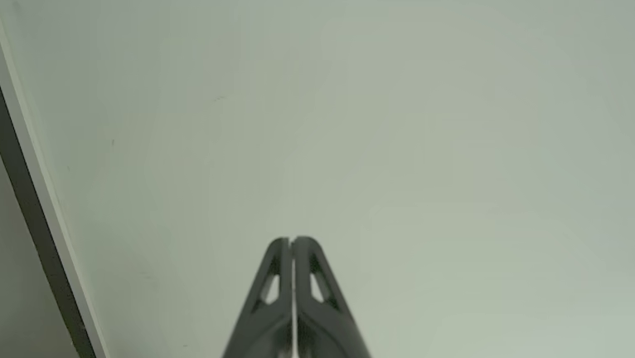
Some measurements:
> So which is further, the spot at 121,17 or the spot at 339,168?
the spot at 339,168
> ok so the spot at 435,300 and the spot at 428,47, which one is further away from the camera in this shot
the spot at 435,300
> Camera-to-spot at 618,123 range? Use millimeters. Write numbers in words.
six hundred sixty-two millimetres
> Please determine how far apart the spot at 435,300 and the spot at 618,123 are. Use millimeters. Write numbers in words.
four hundred twenty-eight millimetres
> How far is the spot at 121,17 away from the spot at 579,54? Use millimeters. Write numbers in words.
six hundred fifty-three millimetres
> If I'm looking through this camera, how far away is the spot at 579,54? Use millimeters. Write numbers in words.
six hundred sixteen millimetres
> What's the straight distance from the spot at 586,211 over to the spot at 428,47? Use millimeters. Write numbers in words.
four hundred twelve millimetres
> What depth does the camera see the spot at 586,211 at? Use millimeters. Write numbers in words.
seven hundred twenty-nine millimetres
